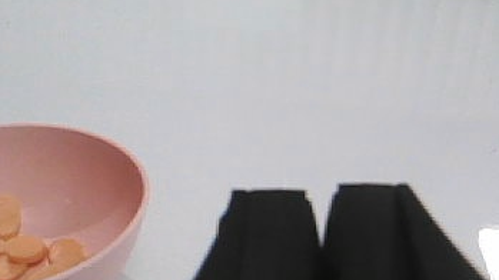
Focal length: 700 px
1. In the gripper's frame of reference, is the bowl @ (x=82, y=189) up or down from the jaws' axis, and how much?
Down 14.1 centimetres
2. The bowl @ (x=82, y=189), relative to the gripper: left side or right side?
Left
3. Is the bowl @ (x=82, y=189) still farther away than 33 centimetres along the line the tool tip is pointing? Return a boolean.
False
